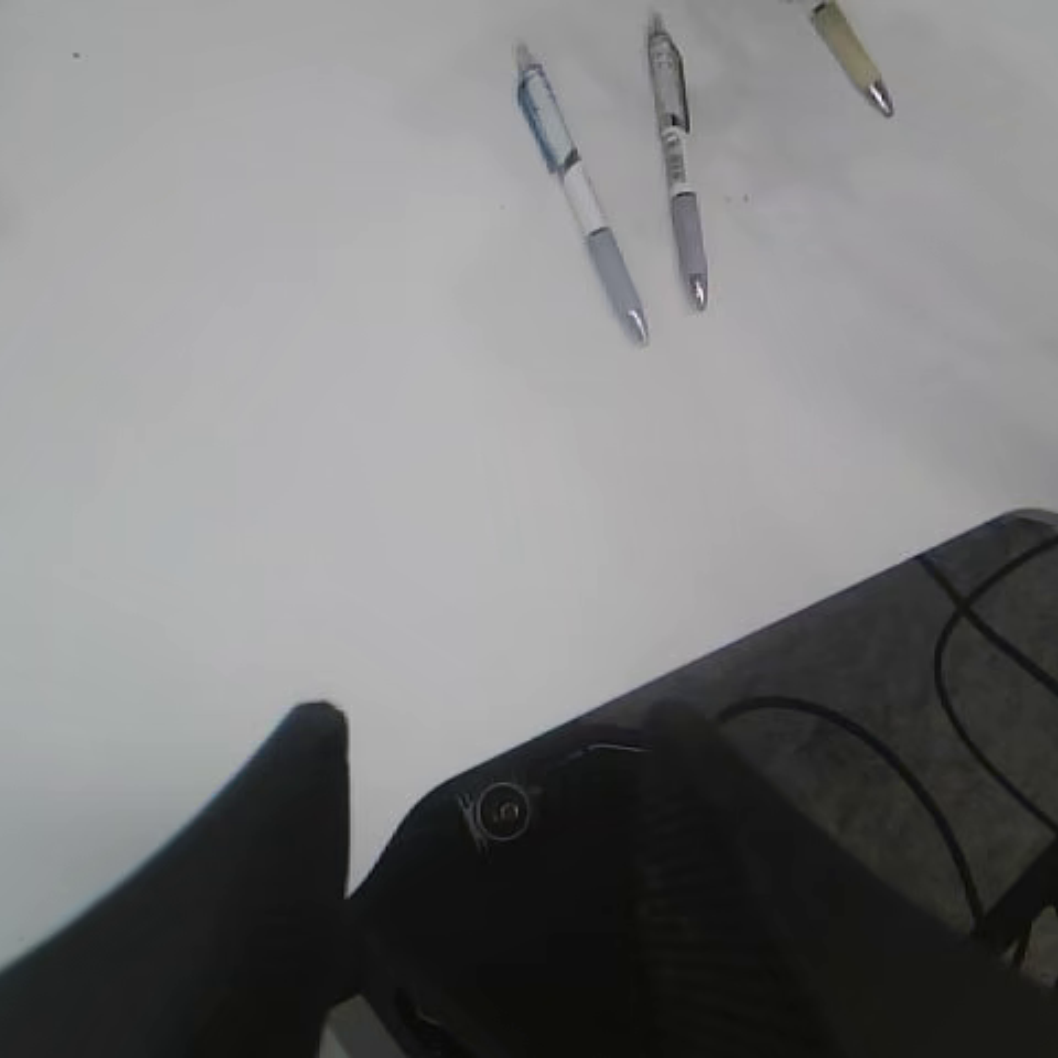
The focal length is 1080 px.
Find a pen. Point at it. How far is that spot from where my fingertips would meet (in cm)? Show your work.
Where the fingertips would meet: at (497, 779), depth ≈ 12.0 cm
Pen: at (532, 93), depth ≈ 48.6 cm
Ahead = object depth - fingertip depth = 48.6 - 12.0 = 36.6 cm
Right of the fingertips ≈ 2.2 cm
Down from the fingertips ≈ -21.0 cm
Straight-line distance = √(ahead² + right² + down²) = √(36.6² + 2.2² + (-21.0)²) = 42.3 cm
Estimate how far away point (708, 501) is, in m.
0.47
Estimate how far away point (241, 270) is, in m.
0.44
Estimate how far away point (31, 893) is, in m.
0.37
